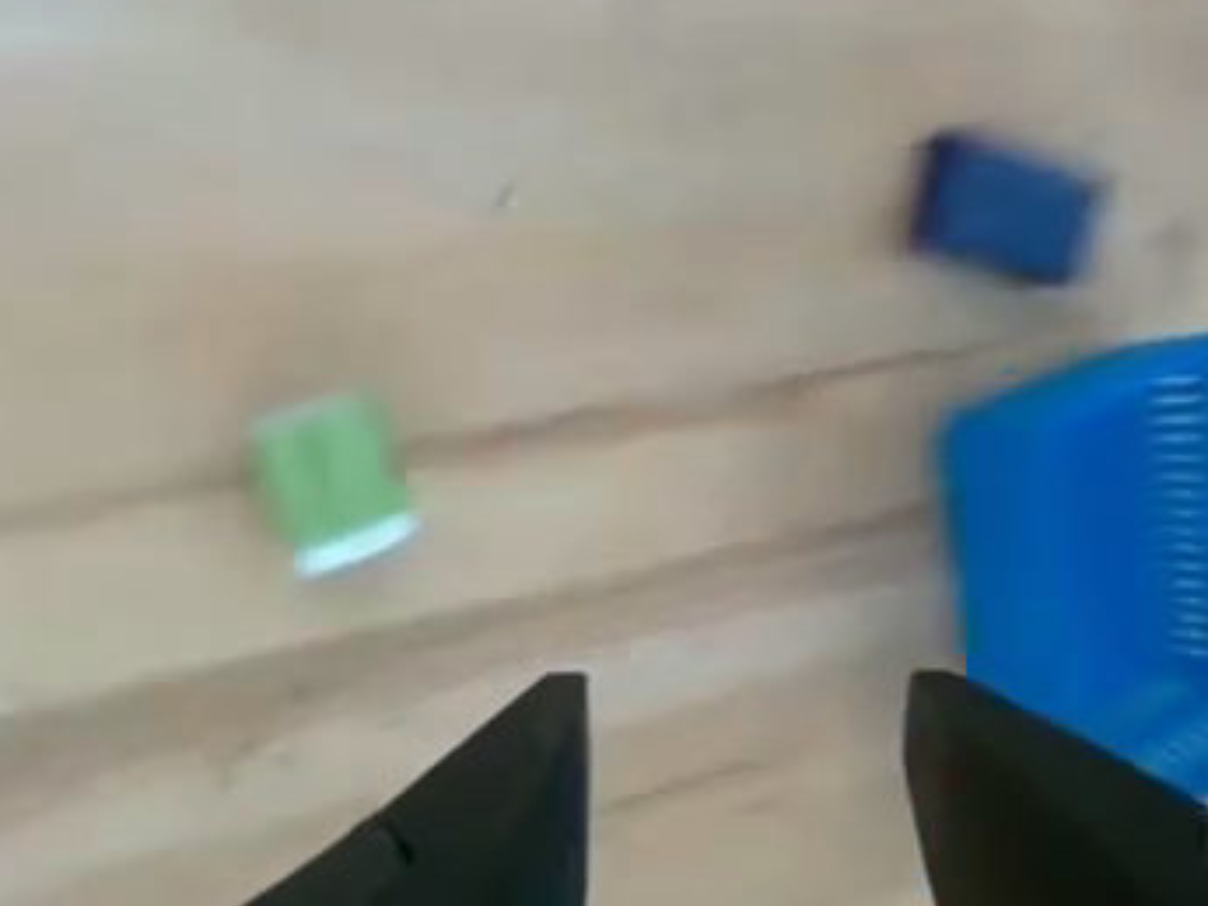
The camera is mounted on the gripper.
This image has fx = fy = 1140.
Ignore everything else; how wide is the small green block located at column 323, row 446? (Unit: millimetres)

About 31 mm.

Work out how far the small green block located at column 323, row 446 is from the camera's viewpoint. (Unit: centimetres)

About 26.0 cm.

